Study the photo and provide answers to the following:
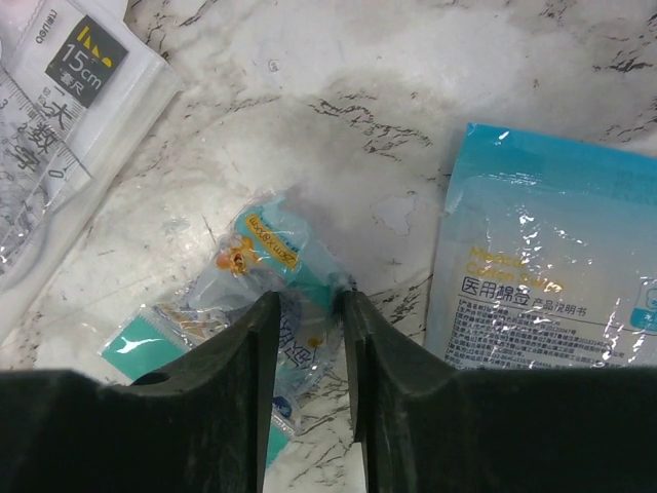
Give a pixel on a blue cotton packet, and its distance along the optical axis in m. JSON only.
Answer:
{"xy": [554, 256], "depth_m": 0.133}

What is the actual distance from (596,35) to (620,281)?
0.08 m

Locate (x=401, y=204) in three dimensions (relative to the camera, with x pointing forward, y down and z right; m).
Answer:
(0.143, -0.015, 0.025)

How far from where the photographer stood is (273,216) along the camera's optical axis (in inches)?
5.41

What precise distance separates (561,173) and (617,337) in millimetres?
60

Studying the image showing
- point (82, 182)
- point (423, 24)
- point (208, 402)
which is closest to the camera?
point (208, 402)

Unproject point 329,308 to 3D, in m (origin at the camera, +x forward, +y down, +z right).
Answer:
(0.144, 0.021, 0.000)

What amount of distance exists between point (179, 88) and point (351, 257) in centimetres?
8.5

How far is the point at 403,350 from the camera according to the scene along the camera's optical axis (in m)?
0.09

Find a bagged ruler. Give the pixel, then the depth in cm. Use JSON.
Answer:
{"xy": [60, 109], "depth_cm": 14.4}

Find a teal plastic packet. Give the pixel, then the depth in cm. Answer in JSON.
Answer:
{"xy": [256, 241], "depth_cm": 13.7}

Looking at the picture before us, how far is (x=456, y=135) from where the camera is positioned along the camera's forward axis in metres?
0.14

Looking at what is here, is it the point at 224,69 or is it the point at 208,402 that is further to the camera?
the point at 224,69

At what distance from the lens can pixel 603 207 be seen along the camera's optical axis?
0.426ft

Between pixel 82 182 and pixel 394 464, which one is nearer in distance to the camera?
pixel 394 464

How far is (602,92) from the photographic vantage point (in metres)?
0.13

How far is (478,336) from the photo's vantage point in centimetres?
14.0

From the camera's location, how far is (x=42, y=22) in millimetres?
137

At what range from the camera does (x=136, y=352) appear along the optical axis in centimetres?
15.5

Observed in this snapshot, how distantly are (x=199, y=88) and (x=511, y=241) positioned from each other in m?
0.12
